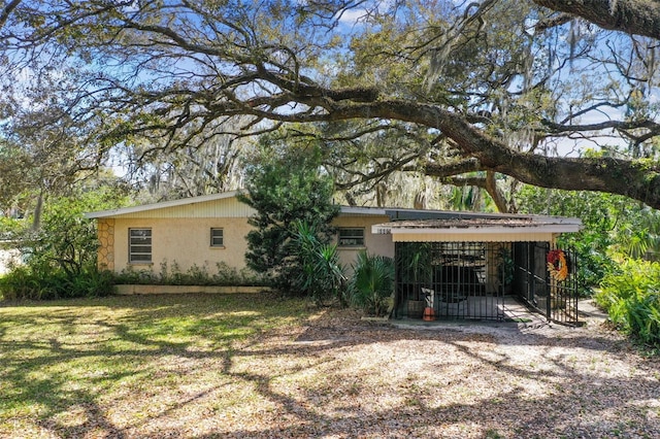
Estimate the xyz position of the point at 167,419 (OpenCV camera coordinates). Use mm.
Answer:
(-1667, 2058, 5117)

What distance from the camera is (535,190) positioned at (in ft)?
63.2

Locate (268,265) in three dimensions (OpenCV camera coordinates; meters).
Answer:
(-1.63, 1.22, 13.26)

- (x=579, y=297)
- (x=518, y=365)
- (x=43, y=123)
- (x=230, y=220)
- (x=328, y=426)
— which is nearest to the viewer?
(x=328, y=426)

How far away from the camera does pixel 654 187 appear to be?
7.95 meters

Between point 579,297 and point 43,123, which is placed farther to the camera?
point 579,297

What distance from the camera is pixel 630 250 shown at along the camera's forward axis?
48.4ft

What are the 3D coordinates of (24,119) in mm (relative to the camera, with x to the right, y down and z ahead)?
(-5155, -1695, 8406)

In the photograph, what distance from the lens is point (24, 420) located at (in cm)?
522

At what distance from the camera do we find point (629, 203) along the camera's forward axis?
1656 cm

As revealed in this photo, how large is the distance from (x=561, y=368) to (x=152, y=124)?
26.1 feet

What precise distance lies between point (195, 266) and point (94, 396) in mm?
9882

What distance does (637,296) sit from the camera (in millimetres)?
8539

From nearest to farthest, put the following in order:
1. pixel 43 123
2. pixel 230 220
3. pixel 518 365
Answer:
pixel 518 365, pixel 43 123, pixel 230 220

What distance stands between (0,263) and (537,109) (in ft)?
67.7

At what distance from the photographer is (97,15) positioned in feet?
26.5

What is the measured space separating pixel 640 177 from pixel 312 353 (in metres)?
6.00

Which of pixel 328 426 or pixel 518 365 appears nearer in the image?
pixel 328 426

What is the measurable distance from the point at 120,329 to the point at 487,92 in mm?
10964

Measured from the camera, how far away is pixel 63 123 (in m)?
8.52

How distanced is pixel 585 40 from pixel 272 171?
848cm

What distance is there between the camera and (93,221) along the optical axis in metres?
16.5

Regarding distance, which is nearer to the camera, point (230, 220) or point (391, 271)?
point (391, 271)
